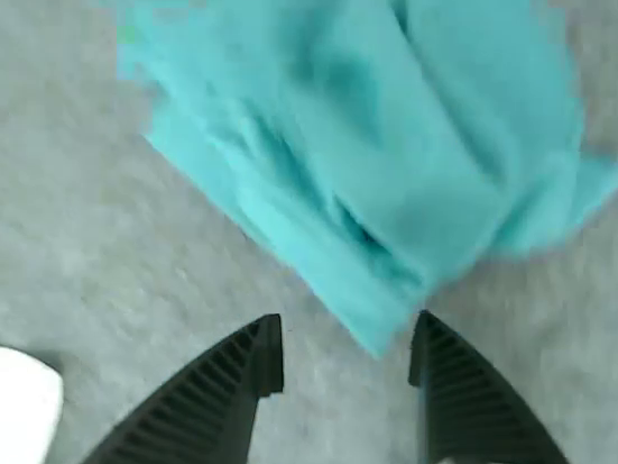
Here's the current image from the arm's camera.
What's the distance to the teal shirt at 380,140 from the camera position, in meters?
About 0.234 m

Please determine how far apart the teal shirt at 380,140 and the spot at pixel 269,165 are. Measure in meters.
About 0.053 m

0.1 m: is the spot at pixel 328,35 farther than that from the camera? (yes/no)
Yes

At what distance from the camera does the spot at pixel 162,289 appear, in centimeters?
About 25.7 cm

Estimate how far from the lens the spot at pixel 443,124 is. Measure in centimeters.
About 22.8 cm

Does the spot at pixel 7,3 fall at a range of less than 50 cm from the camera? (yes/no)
Yes

